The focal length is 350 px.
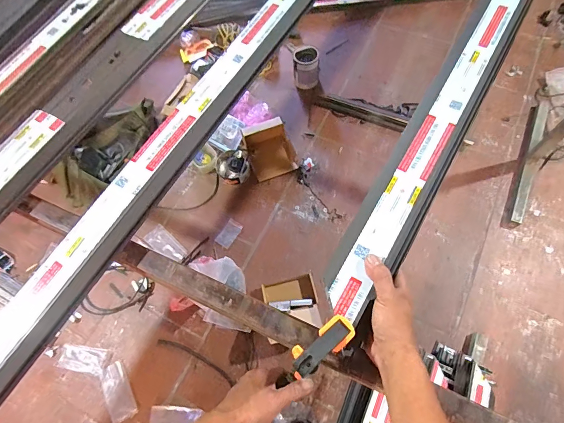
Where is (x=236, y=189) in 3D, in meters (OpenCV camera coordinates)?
(-0.201, -0.095, 1.535)

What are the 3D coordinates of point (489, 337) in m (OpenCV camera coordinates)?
(0.713, 0.434, 1.206)

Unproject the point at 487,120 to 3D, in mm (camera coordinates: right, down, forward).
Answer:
(961, -427, 1638)

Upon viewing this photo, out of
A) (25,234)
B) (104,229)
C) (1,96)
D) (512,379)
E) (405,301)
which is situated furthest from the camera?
(25,234)

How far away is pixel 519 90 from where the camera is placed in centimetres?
165.6

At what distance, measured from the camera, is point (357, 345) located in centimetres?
47.4

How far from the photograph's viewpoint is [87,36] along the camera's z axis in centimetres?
70.4

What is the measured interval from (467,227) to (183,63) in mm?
1624

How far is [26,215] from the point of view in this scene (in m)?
0.60

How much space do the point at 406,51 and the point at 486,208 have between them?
0.93m

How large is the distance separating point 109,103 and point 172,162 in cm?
22.5

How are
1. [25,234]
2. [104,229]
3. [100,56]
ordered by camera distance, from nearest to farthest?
[104,229]
[100,56]
[25,234]

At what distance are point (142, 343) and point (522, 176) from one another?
63.79 inches

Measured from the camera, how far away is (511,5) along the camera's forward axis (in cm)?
65.8

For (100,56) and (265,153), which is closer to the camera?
(100,56)

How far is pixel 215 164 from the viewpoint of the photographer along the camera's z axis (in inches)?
61.49

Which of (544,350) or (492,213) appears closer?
(544,350)

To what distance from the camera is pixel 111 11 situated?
0.74m

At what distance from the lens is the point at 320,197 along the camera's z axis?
1502 mm

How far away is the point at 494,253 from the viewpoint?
135.1 cm

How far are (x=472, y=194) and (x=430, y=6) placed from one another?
1.16m

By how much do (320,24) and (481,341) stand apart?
173.2 cm

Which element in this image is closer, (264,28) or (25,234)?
(264,28)
